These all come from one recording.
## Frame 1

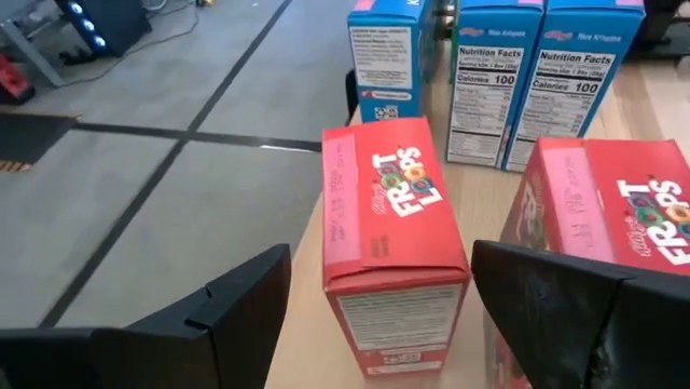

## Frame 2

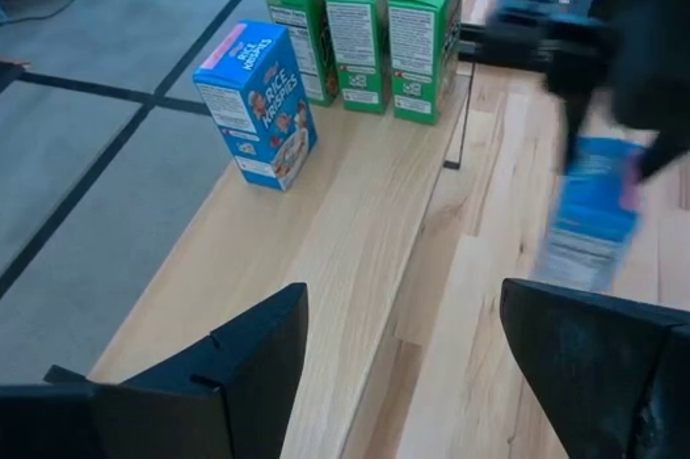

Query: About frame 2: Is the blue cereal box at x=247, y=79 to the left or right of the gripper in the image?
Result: left
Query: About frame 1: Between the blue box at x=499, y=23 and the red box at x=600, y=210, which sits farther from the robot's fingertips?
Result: blue box
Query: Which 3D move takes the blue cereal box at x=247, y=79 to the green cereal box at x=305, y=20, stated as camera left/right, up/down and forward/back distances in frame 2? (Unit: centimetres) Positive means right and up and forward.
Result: (3, 7, 7)
